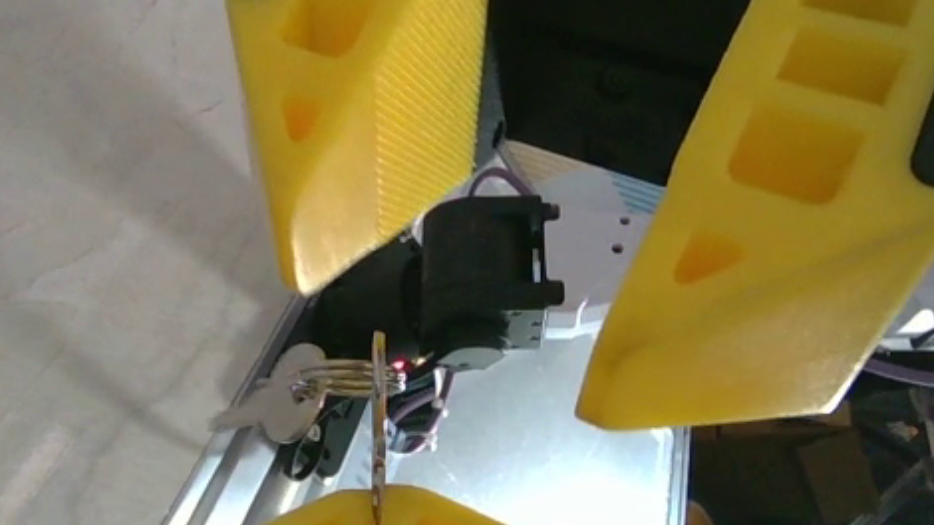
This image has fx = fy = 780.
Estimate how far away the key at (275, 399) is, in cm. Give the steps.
Actual size ≈ 3.8 cm
Opposite edges: (259, 381), (306, 433)
Size in the image = √((306 - 259)² + (433 - 381)²) = 70 px
Depth = focal length × actual size / size in the image = 780 × 3.8 / 70 = 42.3 cm
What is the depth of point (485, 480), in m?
0.59
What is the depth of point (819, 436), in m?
3.00
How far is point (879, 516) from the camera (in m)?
2.89
